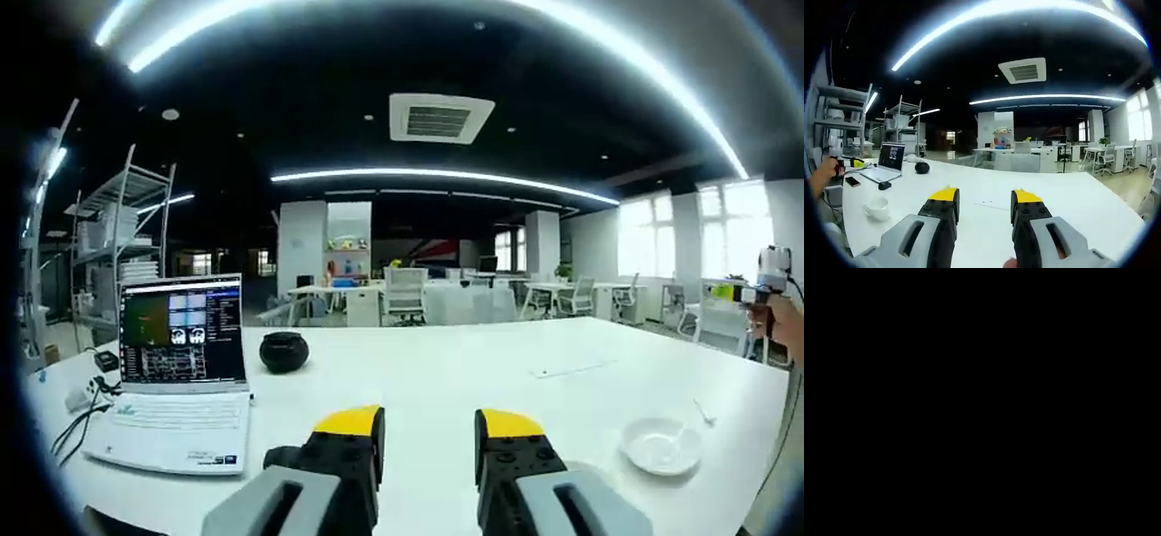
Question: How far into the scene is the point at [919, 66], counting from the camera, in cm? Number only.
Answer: 208

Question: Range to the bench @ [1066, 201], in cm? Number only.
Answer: 39

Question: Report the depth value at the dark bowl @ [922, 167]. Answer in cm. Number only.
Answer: 85

